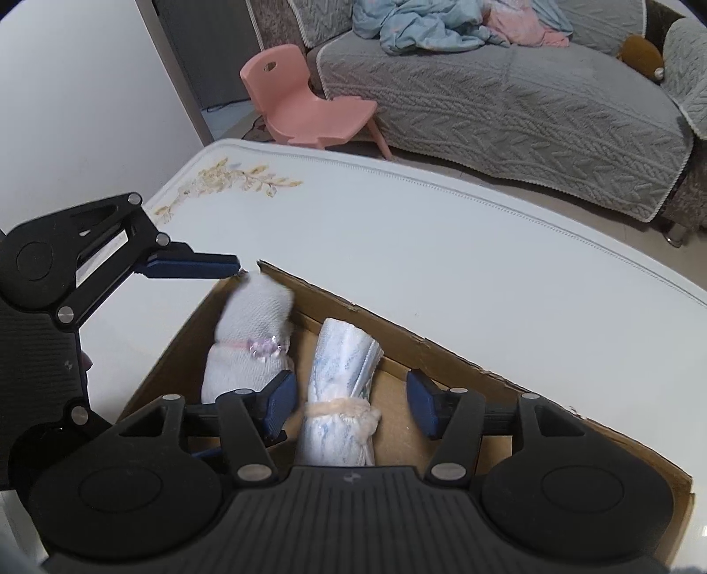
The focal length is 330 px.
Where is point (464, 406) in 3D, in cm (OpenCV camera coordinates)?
(3.3, 3.0, 8.8)

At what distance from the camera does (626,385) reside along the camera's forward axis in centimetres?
16.5

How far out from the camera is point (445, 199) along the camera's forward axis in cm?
27.9

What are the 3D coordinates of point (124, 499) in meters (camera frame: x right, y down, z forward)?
(-0.041, 0.036, 0.041)

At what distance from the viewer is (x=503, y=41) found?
679mm

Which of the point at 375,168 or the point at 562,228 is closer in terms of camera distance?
the point at 562,228

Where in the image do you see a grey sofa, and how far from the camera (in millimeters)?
(508, 102), 686 millimeters

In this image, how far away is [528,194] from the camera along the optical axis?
88.6 cm

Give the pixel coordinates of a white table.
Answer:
(442, 247)

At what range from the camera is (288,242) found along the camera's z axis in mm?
286

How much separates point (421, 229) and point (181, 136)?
1.303 metres

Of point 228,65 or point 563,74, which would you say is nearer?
point 563,74

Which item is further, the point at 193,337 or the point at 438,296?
the point at 438,296

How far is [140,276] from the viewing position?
0.309 metres

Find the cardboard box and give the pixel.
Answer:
(354, 314)

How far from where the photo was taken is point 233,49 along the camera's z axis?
56.41 inches

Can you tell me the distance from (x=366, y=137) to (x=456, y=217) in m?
0.900

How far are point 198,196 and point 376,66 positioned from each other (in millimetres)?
758

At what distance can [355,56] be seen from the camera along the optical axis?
80.3 centimetres

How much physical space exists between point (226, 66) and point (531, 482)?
226.7cm

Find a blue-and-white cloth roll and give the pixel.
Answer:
(343, 389)
